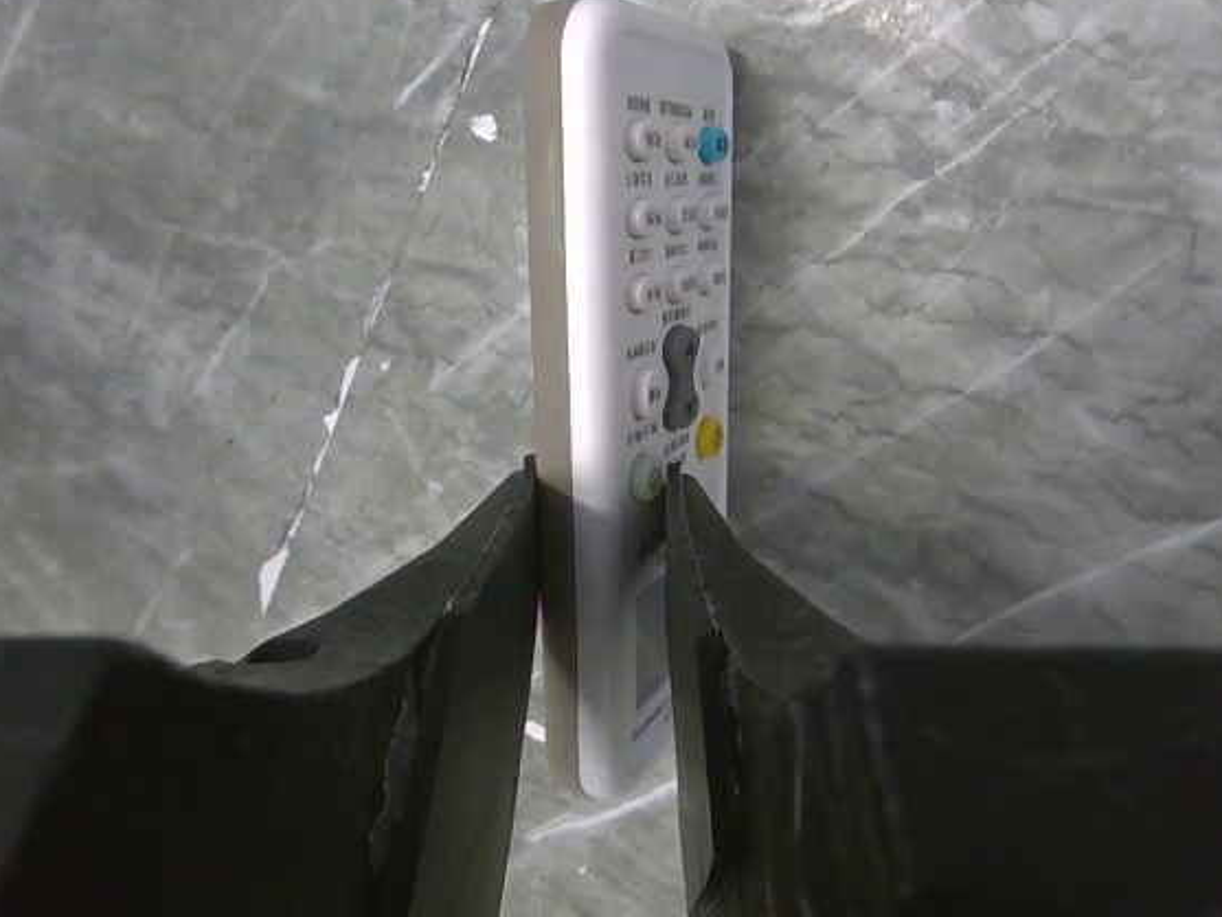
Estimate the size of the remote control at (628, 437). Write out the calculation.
Actual size: about 12.7 cm
Edges: (628, 3), (628, 788)
Size in pixels = 788 - 3 = 785 px
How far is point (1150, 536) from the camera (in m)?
0.147
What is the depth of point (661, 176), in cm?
13.2
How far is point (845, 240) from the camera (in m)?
0.157
